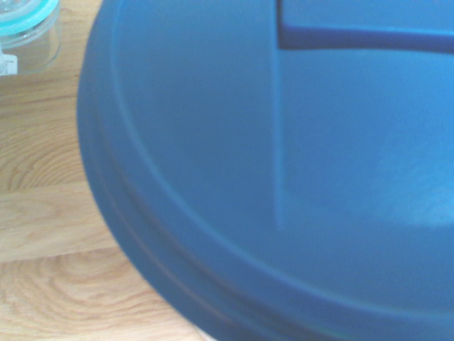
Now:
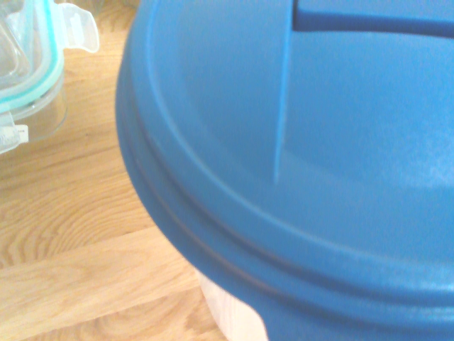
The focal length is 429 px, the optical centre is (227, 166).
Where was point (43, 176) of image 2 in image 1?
[27, 110]
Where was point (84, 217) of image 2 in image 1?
[61, 157]
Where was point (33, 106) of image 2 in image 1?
[25, 36]
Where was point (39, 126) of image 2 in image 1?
[29, 59]
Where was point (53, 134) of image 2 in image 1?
[43, 70]
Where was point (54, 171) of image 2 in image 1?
[39, 107]
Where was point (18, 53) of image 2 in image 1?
out of view
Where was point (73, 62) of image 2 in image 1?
[73, 1]
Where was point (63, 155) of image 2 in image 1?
[49, 92]
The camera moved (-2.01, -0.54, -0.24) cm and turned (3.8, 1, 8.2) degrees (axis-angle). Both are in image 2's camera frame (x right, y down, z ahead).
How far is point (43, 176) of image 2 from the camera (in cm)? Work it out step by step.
Same point in image 1: (27, 110)
Lens distortion: small
Corrected for the turn = (27, 110) rotated by (-3.8, -1, -8.2) degrees = (15, 168)
Parallax in x = 15 - 43 = -28 px
Pixels from centre = 15 - 227 = -212 px
Depth = (focal length * move right - pixels from centre * move ahead) / parallax = (429 * (-2.01) - (-212) * (-0.24)) / (-28) = (-862.29 - 50.88) / (-28) = -913.17 / (-28) = 32.6 cm
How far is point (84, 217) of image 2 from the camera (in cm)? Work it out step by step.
Same point in image 1: (61, 157)
Lens distortion: small
Corrected for the turn = (61, 157) rotated by (-3.8, -1, -8.2) degrees = (54, 210)
Parallax in x = 54 - 84 = -30 px
Pixels from centre = 54 - 227 = -173 px
Depth = (focal length * move right - pixels from centre * move ahead) / parallax = (429 * (-2.01) - (-173) * (-0.24)) / (-30) = (-862.29 - 41.52) / (-30) = -903.81 / (-30) = 30.1 cm
